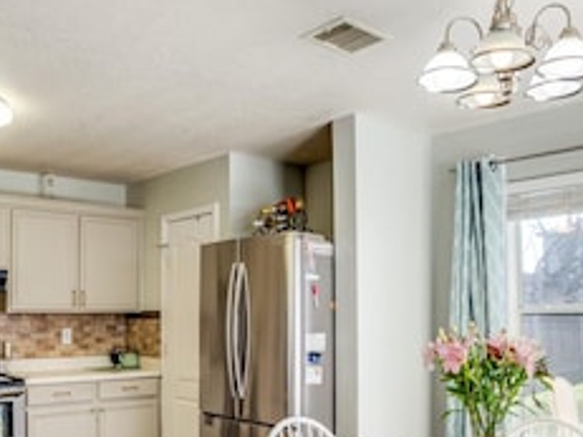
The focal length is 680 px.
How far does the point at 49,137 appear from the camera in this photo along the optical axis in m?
4.41

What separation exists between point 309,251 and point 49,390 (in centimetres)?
217

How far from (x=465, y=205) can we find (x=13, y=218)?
3.17 m

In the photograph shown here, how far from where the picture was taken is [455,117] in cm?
408

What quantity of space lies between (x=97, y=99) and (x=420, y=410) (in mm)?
2592

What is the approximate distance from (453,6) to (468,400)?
144cm

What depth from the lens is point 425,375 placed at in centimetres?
420

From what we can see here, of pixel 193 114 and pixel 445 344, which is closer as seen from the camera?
pixel 445 344

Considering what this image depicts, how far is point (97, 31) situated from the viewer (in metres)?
2.86

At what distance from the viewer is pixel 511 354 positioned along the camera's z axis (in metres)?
2.16

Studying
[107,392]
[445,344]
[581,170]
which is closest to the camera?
[445,344]

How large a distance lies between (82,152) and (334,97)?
79.5 inches

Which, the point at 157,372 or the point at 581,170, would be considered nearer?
the point at 581,170

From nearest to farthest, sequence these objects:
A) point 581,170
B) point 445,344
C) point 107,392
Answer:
point 445,344 → point 581,170 → point 107,392

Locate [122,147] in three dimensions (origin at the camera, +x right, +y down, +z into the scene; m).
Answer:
(-1.14, -0.44, 4.67)

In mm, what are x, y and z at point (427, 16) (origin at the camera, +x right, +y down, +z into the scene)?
(512, -739, 2750)

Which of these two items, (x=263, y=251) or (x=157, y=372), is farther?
(x=157, y=372)

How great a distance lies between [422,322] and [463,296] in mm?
375

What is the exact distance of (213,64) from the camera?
321 cm

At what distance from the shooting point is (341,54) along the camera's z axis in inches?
123

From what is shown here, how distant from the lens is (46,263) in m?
5.05

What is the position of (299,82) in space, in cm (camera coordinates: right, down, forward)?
(3, -63, 346)

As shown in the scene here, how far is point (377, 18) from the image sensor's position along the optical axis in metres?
2.77
